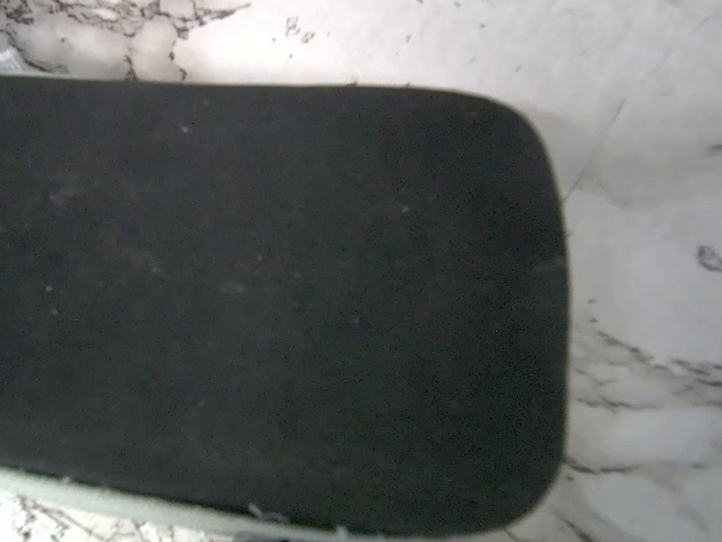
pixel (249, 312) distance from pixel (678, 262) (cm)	10.9
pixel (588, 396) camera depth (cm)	12.1
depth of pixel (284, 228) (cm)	9.2
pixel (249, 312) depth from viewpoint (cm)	8.4
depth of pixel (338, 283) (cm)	9.0
